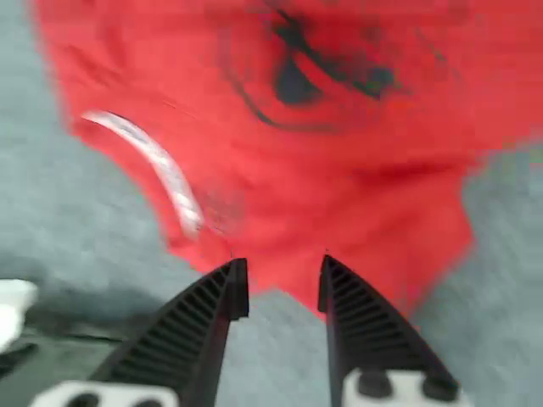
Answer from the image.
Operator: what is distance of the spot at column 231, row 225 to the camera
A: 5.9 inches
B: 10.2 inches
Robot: B
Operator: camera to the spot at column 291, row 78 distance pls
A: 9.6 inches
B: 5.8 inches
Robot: A
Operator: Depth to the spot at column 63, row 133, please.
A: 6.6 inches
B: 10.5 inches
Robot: B
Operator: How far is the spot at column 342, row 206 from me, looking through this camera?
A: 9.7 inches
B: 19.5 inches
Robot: A
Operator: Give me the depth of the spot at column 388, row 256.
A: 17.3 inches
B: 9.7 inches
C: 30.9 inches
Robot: B
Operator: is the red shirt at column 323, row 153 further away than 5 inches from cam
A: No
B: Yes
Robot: B
